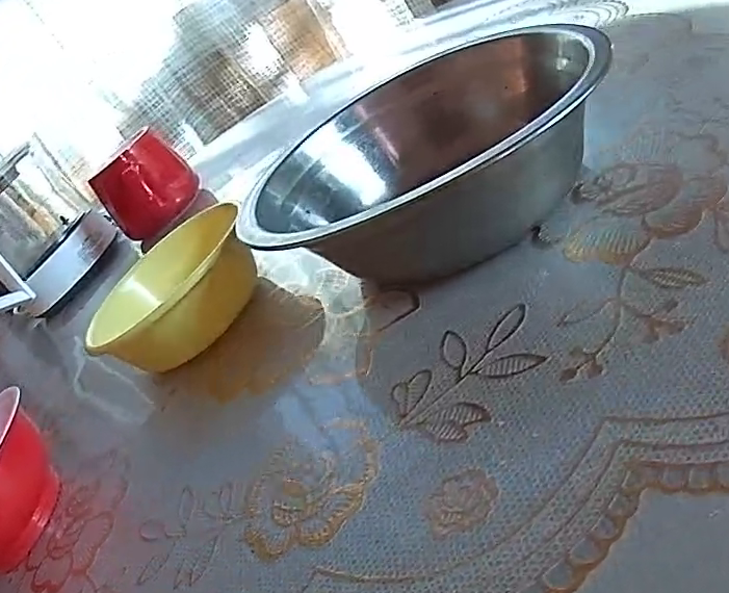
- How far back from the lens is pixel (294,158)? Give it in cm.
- 31.5 cm
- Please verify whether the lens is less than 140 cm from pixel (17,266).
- Yep
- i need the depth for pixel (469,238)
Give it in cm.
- 22.7 cm
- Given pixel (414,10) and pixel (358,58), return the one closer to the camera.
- Pixel (358,58)
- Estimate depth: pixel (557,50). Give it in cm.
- 25.0 cm
